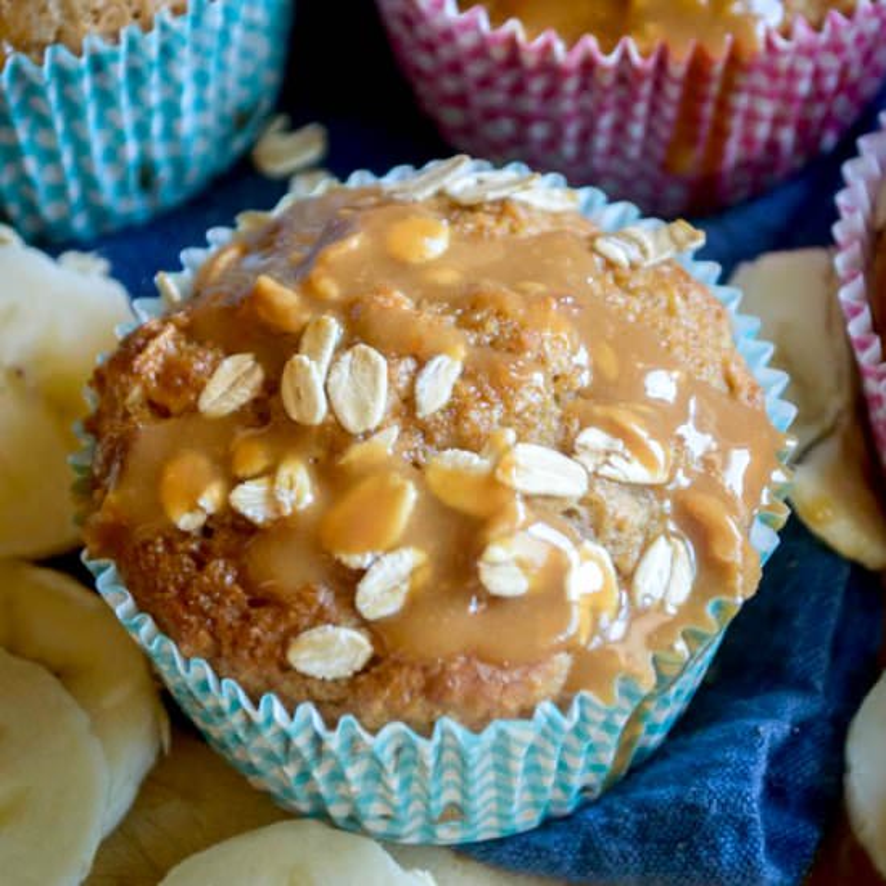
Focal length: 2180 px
the blue gingham paper liner at pixel x=451, y=756 depth from viewpoint ... 7.7 in
the muffin in teal liner at pixel x=434, y=492 span across ... 2.5 in
estimated depth of the sliced banana at pixel x=803, y=334 ... 9.6 in
